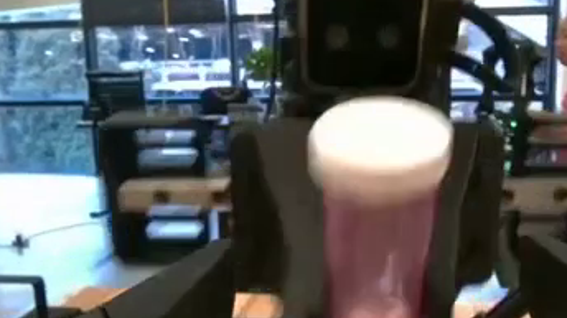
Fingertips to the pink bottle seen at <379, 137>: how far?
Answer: 0.027 m
